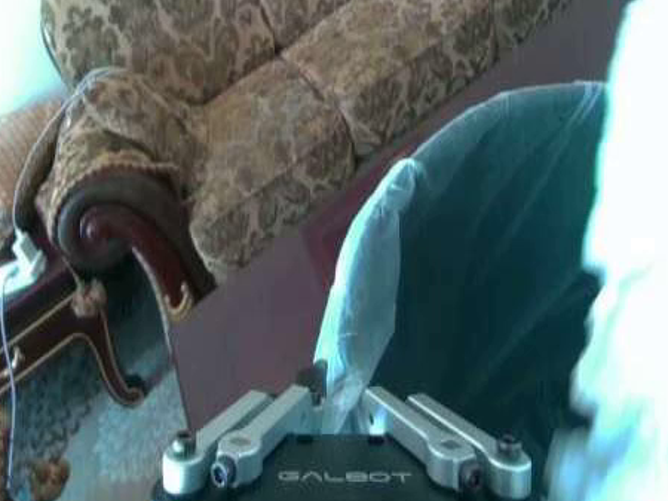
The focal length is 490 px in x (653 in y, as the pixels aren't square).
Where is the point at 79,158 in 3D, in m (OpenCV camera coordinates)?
(-0.722, -0.196, 1.318)

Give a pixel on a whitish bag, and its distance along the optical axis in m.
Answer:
(388,260), 0.182 m

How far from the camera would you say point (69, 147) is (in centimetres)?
139.7

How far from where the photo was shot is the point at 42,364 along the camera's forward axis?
4.742ft

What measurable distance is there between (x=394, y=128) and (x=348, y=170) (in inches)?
6.96

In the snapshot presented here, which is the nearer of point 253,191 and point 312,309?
point 312,309

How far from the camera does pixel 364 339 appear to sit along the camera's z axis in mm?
176

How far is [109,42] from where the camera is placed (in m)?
1.676

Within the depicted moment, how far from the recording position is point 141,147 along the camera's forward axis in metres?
1.388

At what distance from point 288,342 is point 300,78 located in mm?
983

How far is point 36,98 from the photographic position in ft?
6.268

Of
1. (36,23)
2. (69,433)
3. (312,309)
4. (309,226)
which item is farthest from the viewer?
(36,23)

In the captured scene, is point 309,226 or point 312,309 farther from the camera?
point 309,226

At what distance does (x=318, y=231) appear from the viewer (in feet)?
3.438

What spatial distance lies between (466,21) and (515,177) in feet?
4.757

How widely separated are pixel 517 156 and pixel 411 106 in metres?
1.354

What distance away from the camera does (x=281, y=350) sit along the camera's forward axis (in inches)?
34.67

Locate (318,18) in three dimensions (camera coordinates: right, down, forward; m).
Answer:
(-0.062, -0.697, 1.903)
